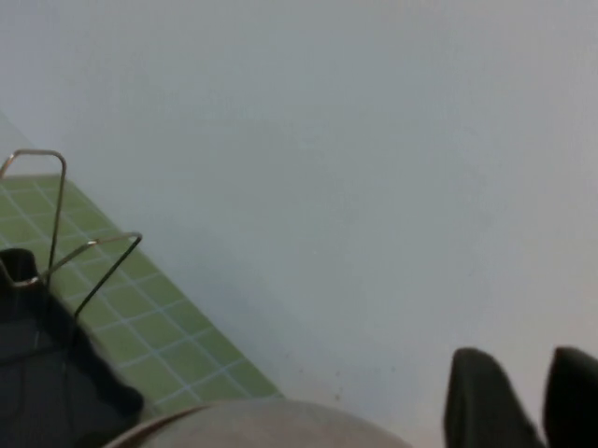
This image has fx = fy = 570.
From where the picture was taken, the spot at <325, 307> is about 502 mm away.
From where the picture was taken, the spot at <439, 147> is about 395 mm away.
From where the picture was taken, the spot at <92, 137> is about 647 mm away.
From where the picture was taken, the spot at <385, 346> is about 471 mm away.
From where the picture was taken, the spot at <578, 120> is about 341 mm away.
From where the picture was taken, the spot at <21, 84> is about 705 mm away.
